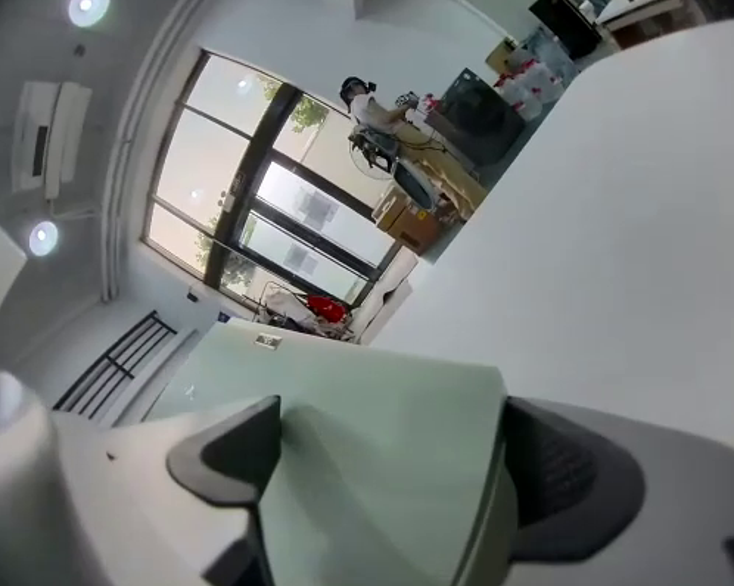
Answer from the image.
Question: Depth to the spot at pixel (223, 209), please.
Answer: Measured from the camera, the spot at pixel (223, 209) is 3.00 m away.

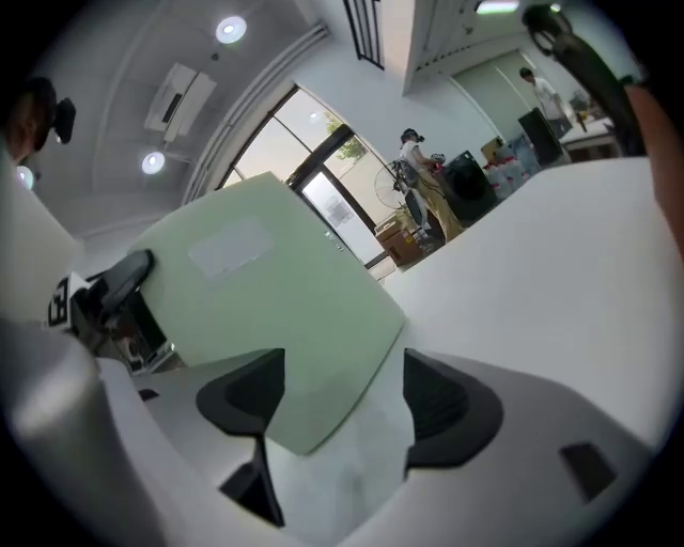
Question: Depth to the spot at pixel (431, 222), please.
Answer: Measured from the camera, the spot at pixel (431, 222) is 2.09 m away.

